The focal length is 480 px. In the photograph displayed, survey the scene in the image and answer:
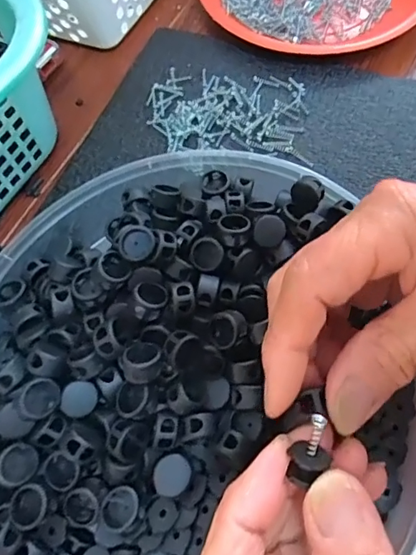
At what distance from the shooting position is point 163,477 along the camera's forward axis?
0.771ft

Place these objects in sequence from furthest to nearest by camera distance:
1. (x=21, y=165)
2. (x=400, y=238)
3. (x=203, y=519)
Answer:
(x=21, y=165) → (x=203, y=519) → (x=400, y=238)

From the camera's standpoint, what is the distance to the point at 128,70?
35.7 centimetres

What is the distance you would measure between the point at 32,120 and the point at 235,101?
13.1 cm

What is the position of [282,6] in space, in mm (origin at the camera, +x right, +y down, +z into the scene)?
(59, -220, 353)

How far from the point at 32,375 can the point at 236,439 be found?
96 mm

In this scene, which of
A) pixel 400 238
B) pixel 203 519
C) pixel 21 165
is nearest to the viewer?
pixel 400 238

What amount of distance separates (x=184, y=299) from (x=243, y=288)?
32 millimetres

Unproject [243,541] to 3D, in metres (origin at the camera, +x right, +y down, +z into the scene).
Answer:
(0.012, 0.073, 0.155)

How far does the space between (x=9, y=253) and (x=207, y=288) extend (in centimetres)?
11.2

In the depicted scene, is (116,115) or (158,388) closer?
(158,388)

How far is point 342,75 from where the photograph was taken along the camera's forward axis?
32.0 cm

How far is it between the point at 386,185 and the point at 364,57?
22.5 centimetres

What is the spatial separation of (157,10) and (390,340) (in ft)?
1.143

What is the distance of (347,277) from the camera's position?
0.510 feet

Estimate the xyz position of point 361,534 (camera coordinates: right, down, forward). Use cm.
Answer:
(4.6, 7.3, 15.2)

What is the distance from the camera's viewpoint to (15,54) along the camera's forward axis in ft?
0.859

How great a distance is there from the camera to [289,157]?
0.998 feet

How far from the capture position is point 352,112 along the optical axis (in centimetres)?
30.8

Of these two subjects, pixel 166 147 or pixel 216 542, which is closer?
pixel 216 542

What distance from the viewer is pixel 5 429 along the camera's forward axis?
0.243 m

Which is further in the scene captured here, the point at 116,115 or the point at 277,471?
the point at 116,115

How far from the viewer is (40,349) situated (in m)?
0.240
